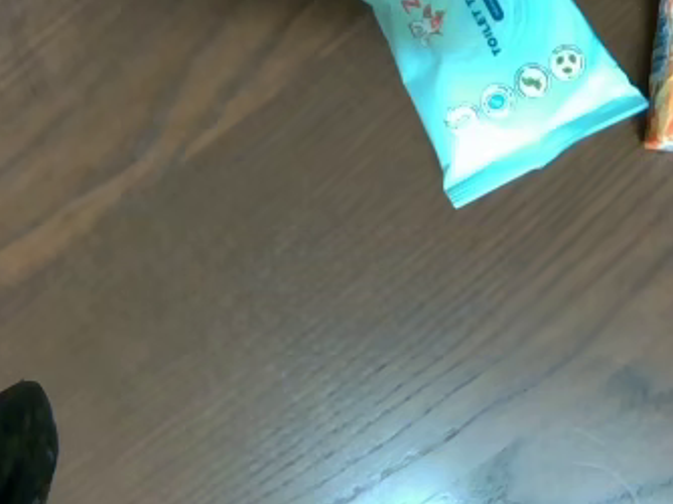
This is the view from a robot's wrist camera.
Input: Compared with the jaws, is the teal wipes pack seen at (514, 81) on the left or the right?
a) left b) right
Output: b
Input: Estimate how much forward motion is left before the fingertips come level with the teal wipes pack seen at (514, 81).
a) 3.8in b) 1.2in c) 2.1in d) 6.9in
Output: d
